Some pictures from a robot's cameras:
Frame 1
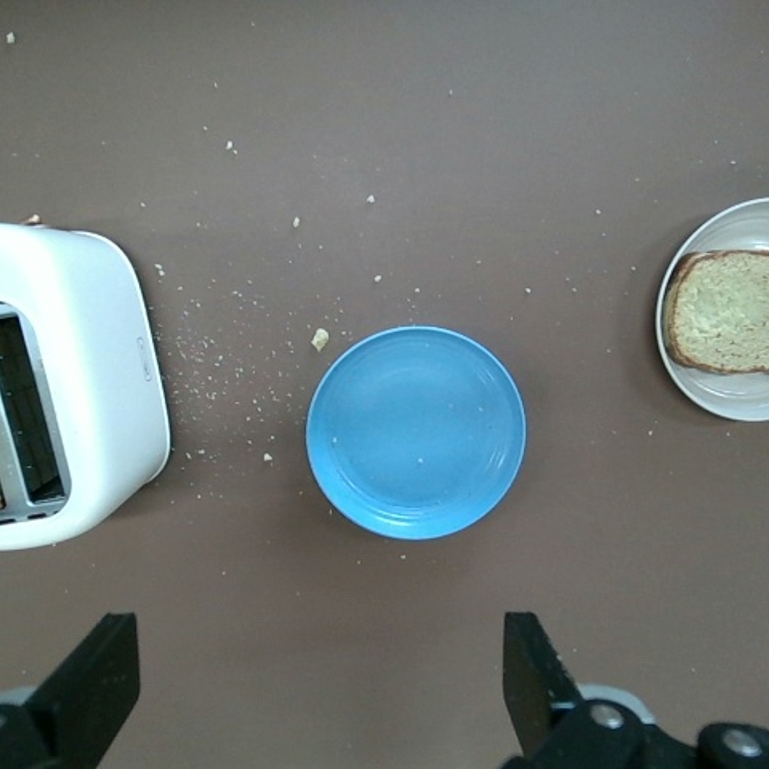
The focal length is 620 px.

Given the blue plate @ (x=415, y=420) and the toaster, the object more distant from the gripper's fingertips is the blue plate.
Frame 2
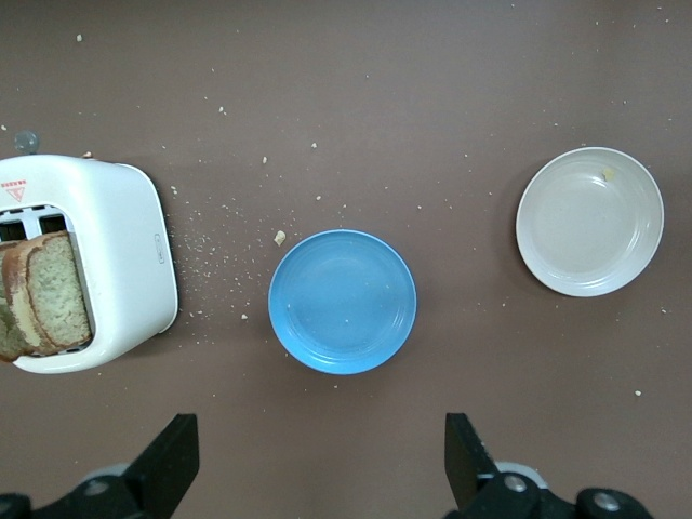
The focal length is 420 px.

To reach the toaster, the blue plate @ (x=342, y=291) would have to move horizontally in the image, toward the left.
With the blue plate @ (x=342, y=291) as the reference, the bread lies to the left in the picture.
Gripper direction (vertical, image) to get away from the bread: down.
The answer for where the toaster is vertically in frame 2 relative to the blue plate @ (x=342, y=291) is up.
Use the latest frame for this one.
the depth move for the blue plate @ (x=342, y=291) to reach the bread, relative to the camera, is closer
